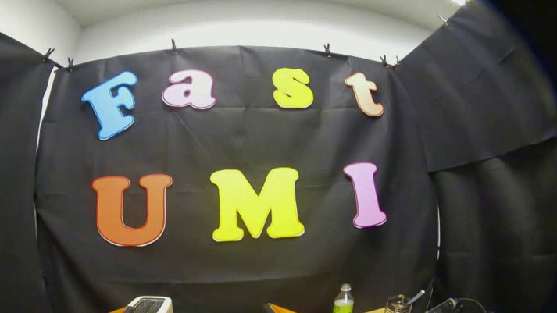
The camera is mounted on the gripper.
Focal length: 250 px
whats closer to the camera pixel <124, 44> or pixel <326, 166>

pixel <326, 166>

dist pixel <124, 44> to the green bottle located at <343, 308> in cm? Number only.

184.7

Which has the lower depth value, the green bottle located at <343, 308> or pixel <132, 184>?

green bottle located at <343, 308>

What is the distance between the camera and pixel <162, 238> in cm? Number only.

75.0

